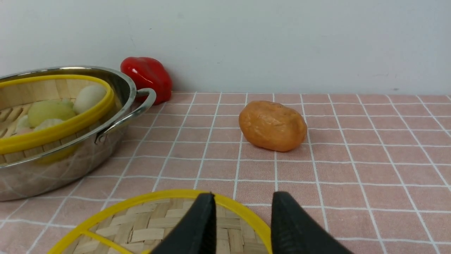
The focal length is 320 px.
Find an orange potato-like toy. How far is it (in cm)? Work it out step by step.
Position in the image: (273, 126)
Edges: (238, 119), (306, 133)
Size in the image = √((306 - 238)² + (133 - 119)²) = 69 px
Actual size ≈ 9.3 cm
Depth = focal length × actual size / size in the image = 320 × 9.3 / 69 = 43.1 cm
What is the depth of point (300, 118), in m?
0.416
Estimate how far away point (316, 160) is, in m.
0.413
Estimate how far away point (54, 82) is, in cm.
51.5
